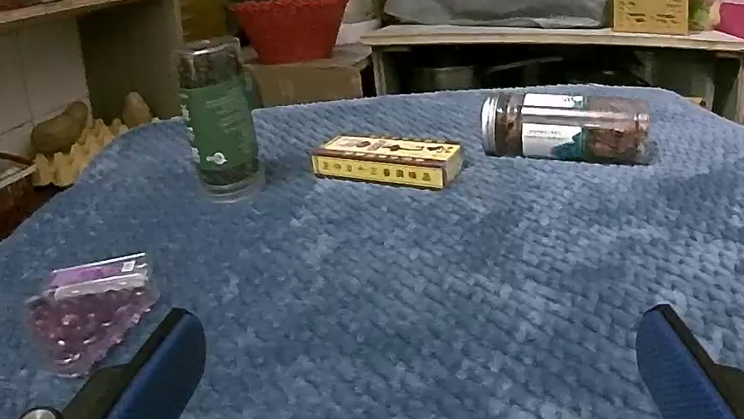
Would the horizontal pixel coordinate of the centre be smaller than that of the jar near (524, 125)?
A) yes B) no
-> A
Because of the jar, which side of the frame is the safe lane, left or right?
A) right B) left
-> B
